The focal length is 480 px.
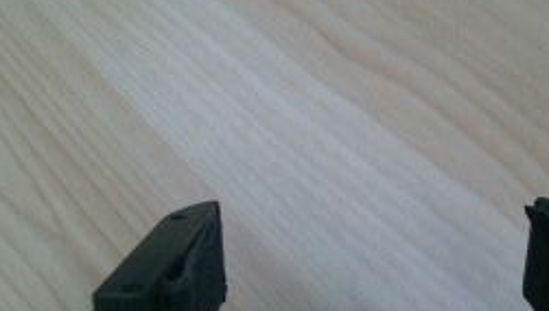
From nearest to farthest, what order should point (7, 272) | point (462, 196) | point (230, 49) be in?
point (7, 272) → point (462, 196) → point (230, 49)

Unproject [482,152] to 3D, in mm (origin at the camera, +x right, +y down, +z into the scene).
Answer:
(72, -1, 158)

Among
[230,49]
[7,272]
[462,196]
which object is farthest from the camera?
[230,49]

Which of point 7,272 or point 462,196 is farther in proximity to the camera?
point 462,196

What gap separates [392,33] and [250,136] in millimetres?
72

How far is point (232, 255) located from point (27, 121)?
73 millimetres

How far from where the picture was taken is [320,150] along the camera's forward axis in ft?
0.503

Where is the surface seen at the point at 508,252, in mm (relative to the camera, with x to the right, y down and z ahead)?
(74, 30, 140)

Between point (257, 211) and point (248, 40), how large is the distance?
0.215 ft

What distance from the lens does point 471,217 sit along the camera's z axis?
145 millimetres

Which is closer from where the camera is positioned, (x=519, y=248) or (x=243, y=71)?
(x=519, y=248)

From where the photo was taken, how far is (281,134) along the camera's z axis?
15.5 centimetres

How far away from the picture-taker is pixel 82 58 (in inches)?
6.46

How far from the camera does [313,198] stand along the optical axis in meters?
0.145

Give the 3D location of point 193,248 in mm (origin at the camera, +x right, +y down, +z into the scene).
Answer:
(-13, 15, 80)

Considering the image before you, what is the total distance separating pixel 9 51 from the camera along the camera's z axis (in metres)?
0.163

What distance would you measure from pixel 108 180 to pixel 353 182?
0.072 m

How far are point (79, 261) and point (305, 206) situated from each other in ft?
0.206

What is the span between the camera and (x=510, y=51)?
0.602 ft

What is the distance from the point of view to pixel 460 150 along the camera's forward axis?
0.517ft

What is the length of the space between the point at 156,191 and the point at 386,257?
70mm

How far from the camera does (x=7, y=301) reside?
124mm

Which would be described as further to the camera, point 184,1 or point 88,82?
point 184,1
